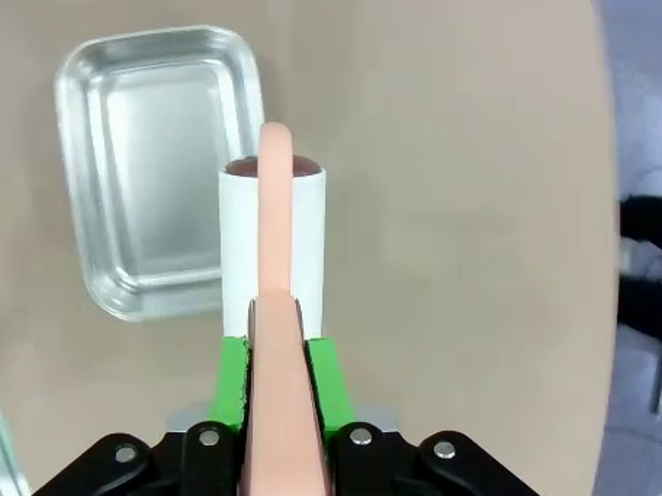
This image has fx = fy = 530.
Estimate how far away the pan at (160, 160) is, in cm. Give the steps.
Physical span ≈ 18.8 cm
Opposite edges: (149, 32), (186, 314)
Span in the image = √((186 - 149)² + (314 - 32)²) = 284 px
Distance from the camera = focal length × physical span / span in the image = 530 × 18.8 / 284 = 35.1 cm
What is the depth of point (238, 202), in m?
0.187
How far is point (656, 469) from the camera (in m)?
1.609
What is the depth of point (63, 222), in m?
0.374
